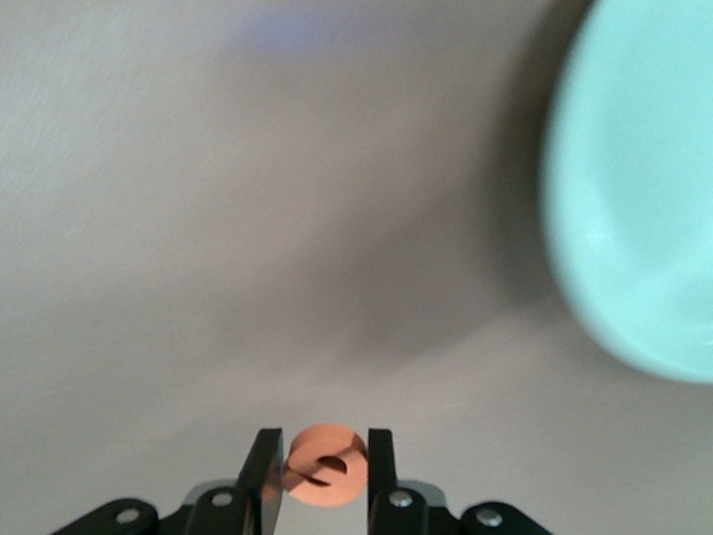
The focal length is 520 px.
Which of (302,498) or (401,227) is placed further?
(401,227)

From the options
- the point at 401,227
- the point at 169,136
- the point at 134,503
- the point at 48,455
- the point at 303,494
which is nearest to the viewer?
the point at 134,503

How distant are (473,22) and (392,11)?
2.8 centimetres

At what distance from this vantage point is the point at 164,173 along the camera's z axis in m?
0.181

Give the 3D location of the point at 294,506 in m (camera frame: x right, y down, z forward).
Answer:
(-0.030, 0.115, 0.248)

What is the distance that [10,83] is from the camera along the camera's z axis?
0.166 meters

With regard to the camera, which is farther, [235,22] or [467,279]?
[467,279]

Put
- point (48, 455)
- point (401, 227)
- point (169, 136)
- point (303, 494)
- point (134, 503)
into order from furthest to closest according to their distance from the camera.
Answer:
point (48, 455) > point (401, 227) > point (169, 136) > point (303, 494) > point (134, 503)

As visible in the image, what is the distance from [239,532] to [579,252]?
152 mm

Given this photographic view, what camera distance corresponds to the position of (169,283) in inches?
7.76

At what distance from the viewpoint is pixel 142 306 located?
200mm

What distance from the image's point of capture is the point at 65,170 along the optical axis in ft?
0.582

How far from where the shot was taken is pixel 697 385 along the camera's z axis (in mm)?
246

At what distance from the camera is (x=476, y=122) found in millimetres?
185

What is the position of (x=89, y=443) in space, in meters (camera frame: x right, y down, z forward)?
(-0.115, 0.075, 0.221)

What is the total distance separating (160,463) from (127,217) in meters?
0.113

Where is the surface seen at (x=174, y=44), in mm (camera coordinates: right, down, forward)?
(-58, -71, 166)

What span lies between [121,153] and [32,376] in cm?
10.0

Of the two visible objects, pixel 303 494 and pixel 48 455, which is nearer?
pixel 303 494

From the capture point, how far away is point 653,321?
213mm

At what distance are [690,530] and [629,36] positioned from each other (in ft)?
0.892

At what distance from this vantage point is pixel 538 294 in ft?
0.707

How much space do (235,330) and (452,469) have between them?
0.416 ft
